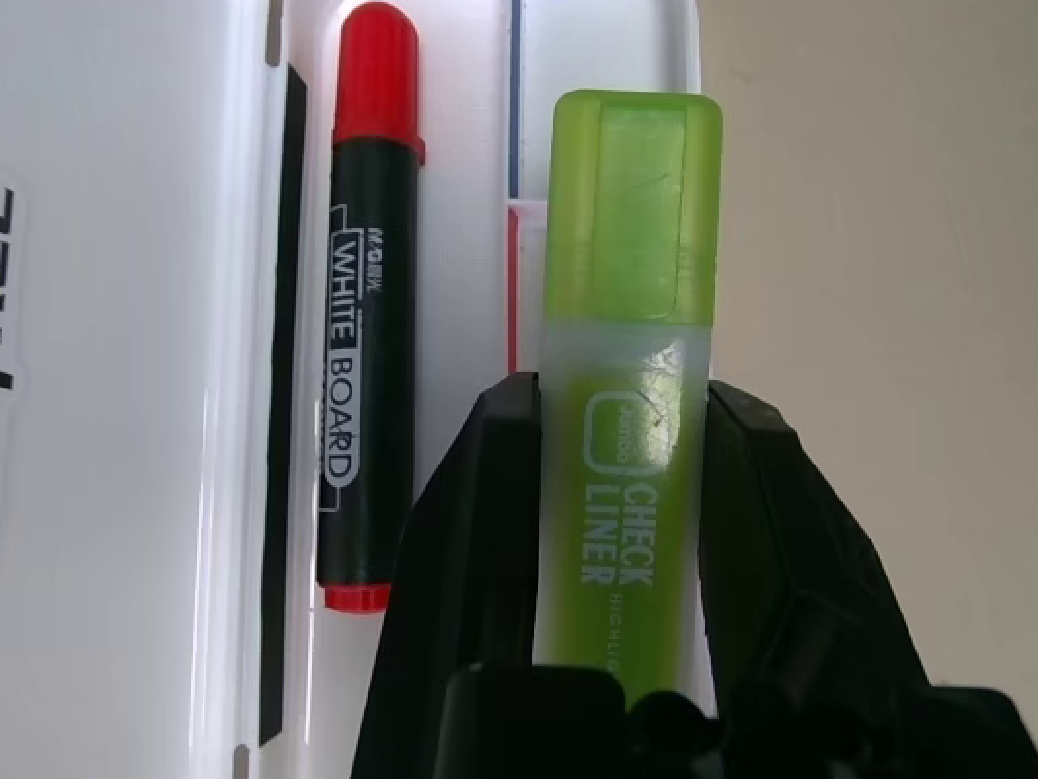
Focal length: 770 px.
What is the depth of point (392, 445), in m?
0.150
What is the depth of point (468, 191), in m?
0.162
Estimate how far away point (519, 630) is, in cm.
7.6
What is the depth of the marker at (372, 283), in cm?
15.8
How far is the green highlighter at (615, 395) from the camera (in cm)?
10.9
